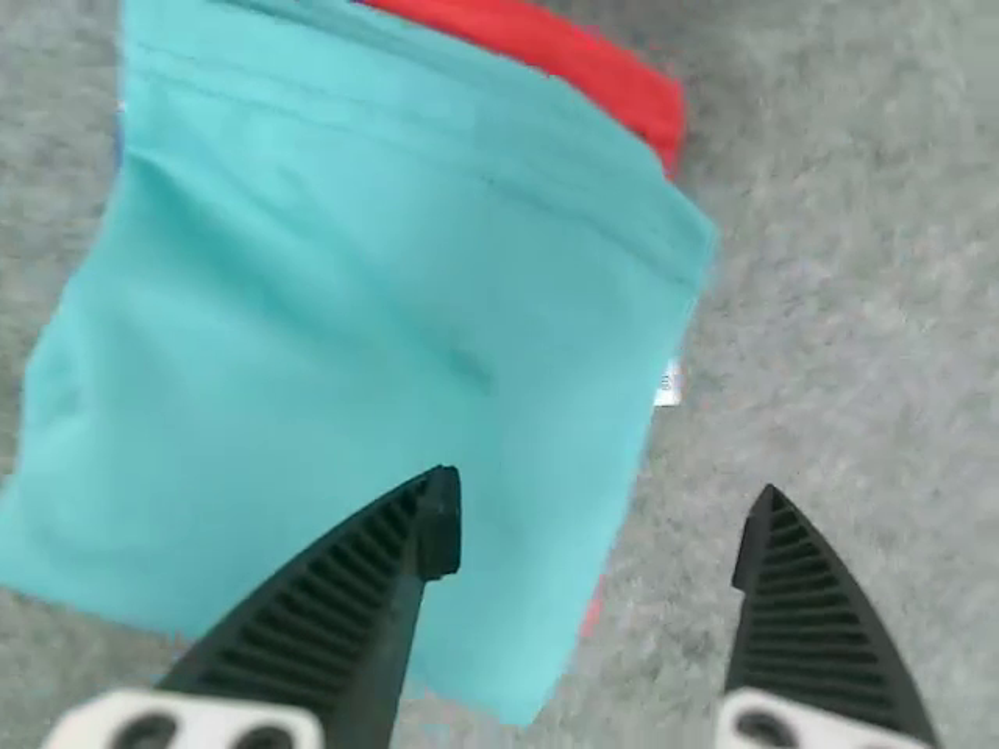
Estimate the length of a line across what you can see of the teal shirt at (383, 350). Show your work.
Actual size ≈ 15.4 cm
Endpoints: (77, 270), (648, 419)
Size in pixels = √((648 − 77)² + (419 − 270)²) = 590 px
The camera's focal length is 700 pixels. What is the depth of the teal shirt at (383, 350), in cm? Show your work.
Depth = focal length × actual size ÷ size in pixels = 700 × 15.4 ÷ 590 = 18.3 cm
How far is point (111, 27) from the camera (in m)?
0.198
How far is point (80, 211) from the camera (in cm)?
20.5
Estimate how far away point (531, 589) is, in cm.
19.6
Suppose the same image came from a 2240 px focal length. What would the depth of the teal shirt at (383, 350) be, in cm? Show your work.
Depth = focal length × actual size ÷ size in pixels = 2240 × 15.4 ÷ 590 = 58.5 cm
